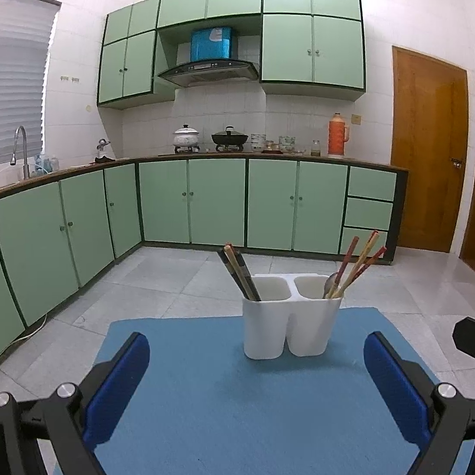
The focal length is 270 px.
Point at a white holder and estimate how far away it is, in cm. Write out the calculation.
Pixel: (292, 312)
Edges: (243, 317), (336, 314)
Apparent span = √((336 - 243)² + (317 - 314)²) = 93 px
True span ≈ 13.8 cm
Distance from the camera = focal length · true span / apparent span = 270 · 13.8 / 93 = 40.1 cm
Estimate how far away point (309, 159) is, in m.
1.746
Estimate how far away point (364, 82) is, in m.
1.511
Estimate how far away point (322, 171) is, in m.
1.765
